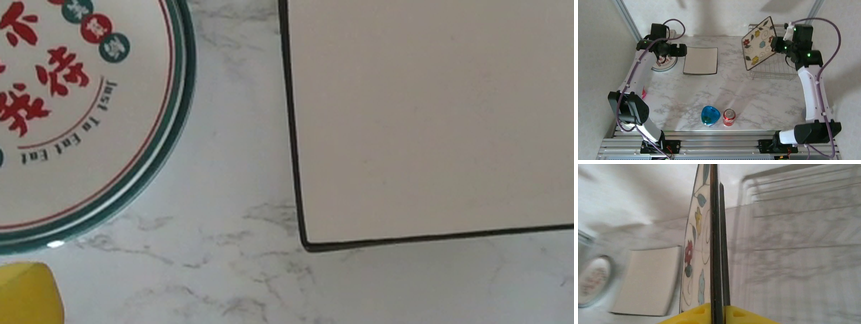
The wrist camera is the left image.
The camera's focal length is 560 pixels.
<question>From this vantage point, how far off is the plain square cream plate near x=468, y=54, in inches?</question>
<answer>Roughly 13.3in.</answer>
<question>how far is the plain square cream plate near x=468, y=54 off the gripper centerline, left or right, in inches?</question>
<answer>Right 2.9in.</answer>
